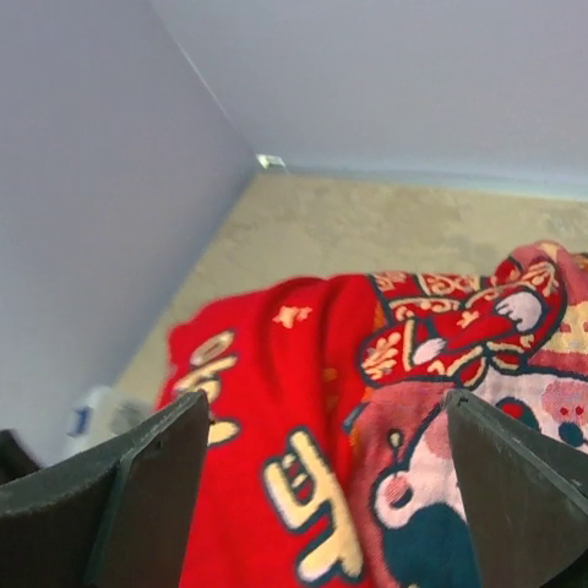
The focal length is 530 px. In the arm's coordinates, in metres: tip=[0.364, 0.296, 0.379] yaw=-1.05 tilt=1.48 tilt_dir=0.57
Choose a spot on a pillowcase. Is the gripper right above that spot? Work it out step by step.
Pillowcase: pixel (542, 355)
Going straight down, the gripper lands at: (443, 515)
Gap right in the image ~ 0.059 m
Gap up in the image ~ 0.079 m
Image right, in the arm's axes = (cos(yaw), sin(yaw)) = (cos(-1.05), sin(-1.05)) = (0.498, -0.867)
Image up, in the arm's axes = (-sin(yaw), cos(yaw)) = (0.867, 0.498)
Move = gap right * image right + gap up * image up = 0.059 * (0.498, -0.867) + 0.079 * (0.867, 0.498) = (0.098, -0.012) m
New position = tip + move = (0.364, 0.296) + (0.098, -0.012) = (0.462, 0.284) m
Length of the move = sqrt(0.098**2 + (-0.012)**2) = 0.099 m
Lined up (within 0.02 m)? 0.099 >= 0.02, so no
